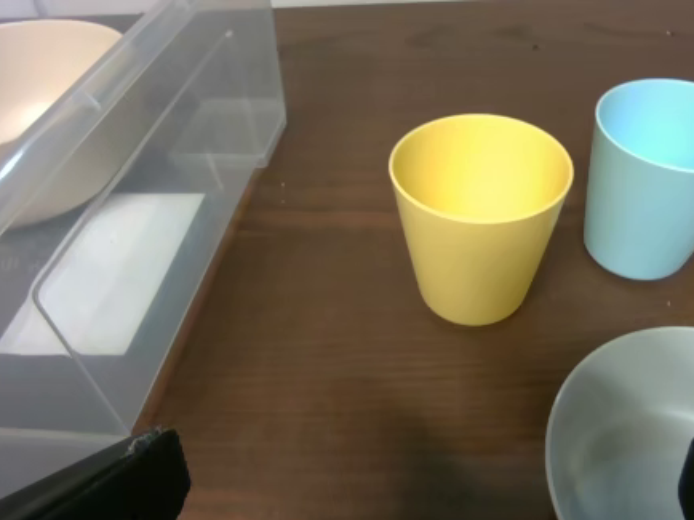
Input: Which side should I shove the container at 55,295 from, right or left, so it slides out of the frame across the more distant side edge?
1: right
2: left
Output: 2
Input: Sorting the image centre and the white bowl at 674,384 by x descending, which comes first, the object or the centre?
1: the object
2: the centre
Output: 1
